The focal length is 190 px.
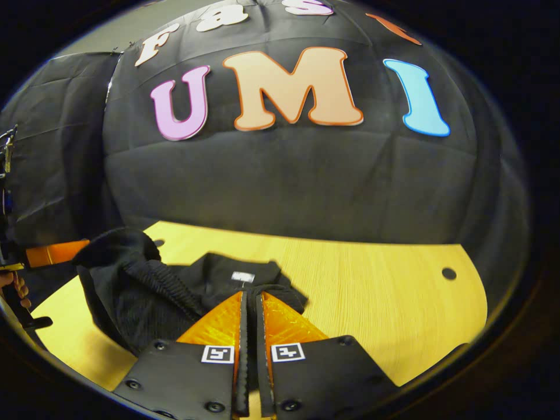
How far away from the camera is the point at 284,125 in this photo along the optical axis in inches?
18.88

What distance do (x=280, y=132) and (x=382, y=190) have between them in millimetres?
333

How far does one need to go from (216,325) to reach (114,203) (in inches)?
42.87

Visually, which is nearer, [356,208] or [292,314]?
[292,314]

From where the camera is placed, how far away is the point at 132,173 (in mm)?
632

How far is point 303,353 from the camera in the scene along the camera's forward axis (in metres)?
0.057

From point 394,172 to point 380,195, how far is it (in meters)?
0.086

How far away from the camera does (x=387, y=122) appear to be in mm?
411

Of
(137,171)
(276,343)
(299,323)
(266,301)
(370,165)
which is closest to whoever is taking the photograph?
(276,343)

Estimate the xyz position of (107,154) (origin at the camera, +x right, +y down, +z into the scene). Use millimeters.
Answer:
(-794, -339, 605)

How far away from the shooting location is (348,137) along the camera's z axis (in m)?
0.456

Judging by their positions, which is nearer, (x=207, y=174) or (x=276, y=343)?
(x=276, y=343)

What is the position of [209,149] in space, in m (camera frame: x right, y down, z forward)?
(-0.206, -0.218, 0.537)

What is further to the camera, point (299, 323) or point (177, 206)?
point (177, 206)

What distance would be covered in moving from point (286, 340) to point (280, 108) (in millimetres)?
544

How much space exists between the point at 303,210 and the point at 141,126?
679 millimetres

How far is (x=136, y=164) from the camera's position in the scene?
1.994 feet

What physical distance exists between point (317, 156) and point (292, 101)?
18.7 centimetres

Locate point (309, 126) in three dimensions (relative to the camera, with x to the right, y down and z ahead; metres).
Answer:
(0.087, -0.252, 0.470)

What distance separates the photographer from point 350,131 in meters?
0.447

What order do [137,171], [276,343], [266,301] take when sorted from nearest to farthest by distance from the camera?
[276,343] → [266,301] → [137,171]

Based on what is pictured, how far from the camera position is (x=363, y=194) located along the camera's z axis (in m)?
0.511

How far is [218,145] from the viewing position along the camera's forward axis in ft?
1.733
